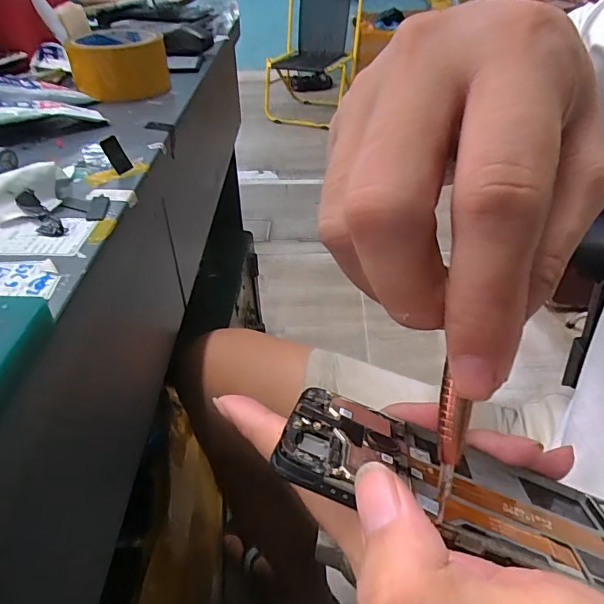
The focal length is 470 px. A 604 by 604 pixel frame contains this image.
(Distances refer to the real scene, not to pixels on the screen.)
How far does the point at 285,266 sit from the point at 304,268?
63 mm

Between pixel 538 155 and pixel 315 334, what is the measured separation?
1165 mm

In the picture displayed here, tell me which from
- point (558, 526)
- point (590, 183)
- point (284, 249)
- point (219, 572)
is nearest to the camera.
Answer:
point (590, 183)

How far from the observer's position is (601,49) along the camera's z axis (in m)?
0.278

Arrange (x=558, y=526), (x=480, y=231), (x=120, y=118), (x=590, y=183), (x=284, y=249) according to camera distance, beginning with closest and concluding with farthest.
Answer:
(x=480, y=231), (x=590, y=183), (x=558, y=526), (x=120, y=118), (x=284, y=249)

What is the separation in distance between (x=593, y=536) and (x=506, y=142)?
5.92 inches

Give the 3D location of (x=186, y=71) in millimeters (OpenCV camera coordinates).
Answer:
(-137, -274, 554)

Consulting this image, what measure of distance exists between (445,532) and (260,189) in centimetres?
193.7

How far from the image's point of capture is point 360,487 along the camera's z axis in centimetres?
12.8

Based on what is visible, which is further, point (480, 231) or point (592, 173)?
point (592, 173)

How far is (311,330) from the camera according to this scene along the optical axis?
1.271 m

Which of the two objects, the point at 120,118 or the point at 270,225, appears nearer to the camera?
the point at 120,118

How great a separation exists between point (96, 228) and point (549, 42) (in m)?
0.246

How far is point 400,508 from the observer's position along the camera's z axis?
0.117 m

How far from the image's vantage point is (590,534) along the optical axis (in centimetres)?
17.2

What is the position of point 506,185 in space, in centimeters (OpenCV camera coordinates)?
(4.6, -2.6, 10.4)

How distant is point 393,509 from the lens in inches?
4.61

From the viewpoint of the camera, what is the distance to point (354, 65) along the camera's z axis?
8.583 ft

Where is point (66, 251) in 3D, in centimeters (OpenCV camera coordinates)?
(-13.2, -2.8, 26.0)

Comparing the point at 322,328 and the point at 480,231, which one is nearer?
the point at 480,231

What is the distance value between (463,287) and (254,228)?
161.0 centimetres

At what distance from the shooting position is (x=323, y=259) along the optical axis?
156.0 centimetres

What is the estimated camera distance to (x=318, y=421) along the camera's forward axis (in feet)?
0.571
